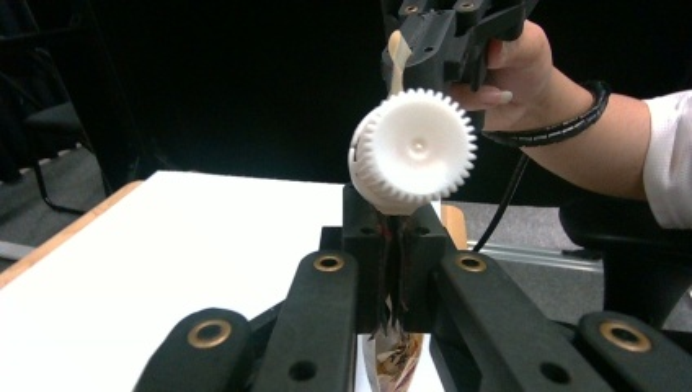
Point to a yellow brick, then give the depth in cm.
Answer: no yellow brick visible
The spot at pixel (162, 227): less than 24 cm from camera? (Y/N)
Answer: N
Measure the straight-line distance from the white ribbed screw cap @ (416, 151) to the spot at pixel (281, 142).
Answer: 128.9 cm
